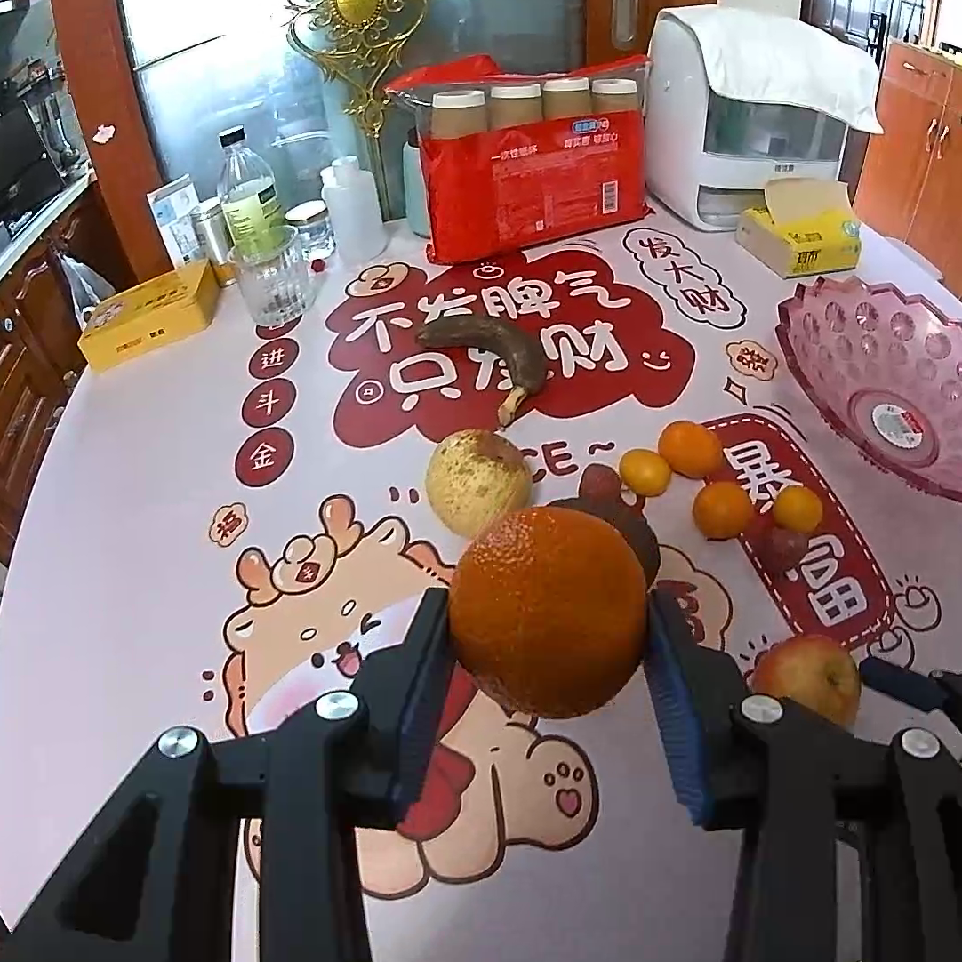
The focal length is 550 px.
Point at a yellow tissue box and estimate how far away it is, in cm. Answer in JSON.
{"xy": [171, 307], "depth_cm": 50.1}
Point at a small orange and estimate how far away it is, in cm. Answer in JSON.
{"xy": [689, 447], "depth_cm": 36.3}
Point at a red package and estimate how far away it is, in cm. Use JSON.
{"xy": [501, 190], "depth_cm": 53.3}
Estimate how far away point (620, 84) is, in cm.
52.3
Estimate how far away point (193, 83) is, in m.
0.46
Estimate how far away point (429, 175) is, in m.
0.51
